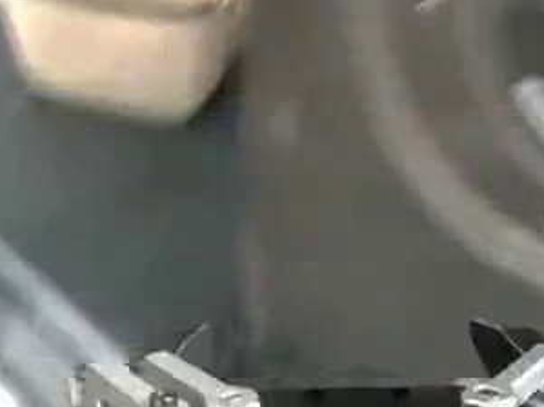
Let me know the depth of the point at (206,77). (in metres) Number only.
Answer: 0.996
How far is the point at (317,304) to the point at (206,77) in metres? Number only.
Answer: 0.571
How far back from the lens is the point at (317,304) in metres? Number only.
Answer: 0.531
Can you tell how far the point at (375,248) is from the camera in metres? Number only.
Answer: 0.476
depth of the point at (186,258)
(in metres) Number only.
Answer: 0.819
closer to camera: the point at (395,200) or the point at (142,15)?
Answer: point at (395,200)
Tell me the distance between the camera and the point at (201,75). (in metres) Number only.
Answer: 0.978
